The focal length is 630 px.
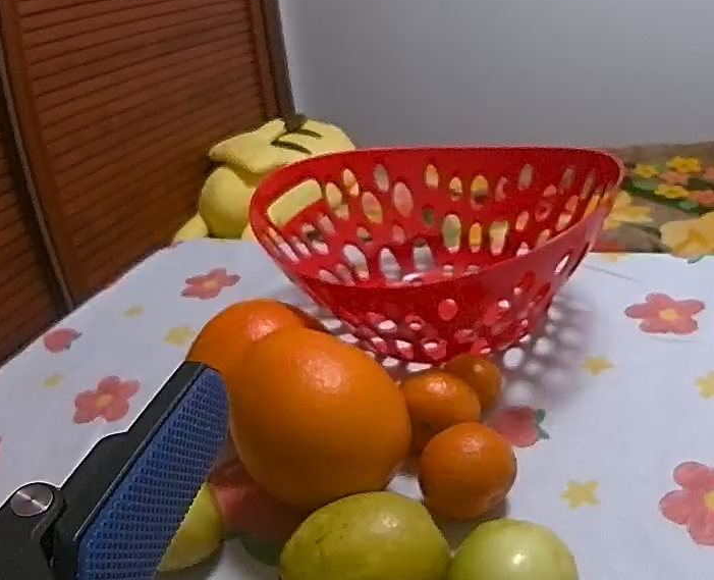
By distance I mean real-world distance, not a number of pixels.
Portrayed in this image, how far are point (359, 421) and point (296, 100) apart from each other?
2.431m

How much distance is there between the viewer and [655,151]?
1.371 meters

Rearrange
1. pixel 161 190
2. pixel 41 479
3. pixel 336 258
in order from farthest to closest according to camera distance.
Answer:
pixel 161 190
pixel 336 258
pixel 41 479

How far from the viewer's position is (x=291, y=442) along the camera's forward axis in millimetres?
248

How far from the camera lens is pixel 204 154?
1.245 meters

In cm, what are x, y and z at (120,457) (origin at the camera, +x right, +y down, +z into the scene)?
(-3.7, 2.6, 9.0)

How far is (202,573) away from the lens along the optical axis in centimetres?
27.7

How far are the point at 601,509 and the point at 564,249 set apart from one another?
0.134 metres

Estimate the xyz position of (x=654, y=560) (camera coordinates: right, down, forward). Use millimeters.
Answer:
(120, 122, 232)

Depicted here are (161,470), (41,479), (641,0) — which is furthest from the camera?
(641,0)

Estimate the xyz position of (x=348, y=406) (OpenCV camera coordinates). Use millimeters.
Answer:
(-4, 46, 250)

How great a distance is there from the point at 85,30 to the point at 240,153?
38.9 centimetres

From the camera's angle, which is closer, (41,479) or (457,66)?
(41,479)

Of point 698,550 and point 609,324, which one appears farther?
point 609,324

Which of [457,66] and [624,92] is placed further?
[457,66]

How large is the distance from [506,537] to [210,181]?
1.064 metres

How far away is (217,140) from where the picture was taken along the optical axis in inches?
50.35

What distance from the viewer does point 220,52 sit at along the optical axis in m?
1.256

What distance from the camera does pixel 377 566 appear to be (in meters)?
0.214

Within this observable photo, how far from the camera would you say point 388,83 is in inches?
91.51

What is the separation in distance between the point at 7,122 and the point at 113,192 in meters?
0.238

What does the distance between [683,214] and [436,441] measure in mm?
1036

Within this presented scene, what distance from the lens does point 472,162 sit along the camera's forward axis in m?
0.495
